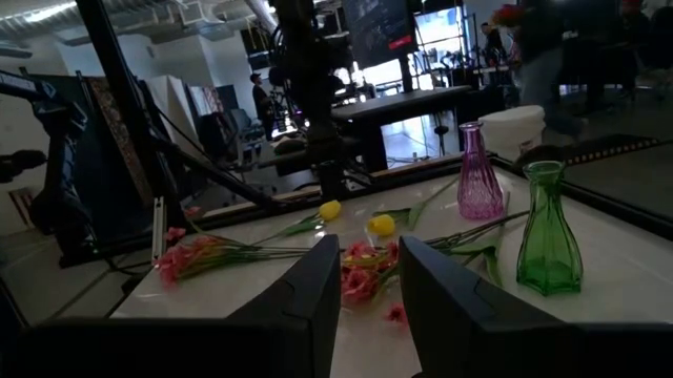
* **depth of the spot at pixel (x=449, y=169):** 76.5 centimeters
* **the spot at pixel (x=423, y=339) distance from lens:** 8.4 centimeters
* **depth to the spot at pixel (x=340, y=189):** 75.5 centimeters
* **the spot at pixel (x=449, y=169) → the spot at pixel (x=474, y=191) length:** 24.2 centimeters
* **nearer of the spot at pixel (x=241, y=101) and the spot at pixel (x=474, y=191):** The spot at pixel (x=474, y=191)
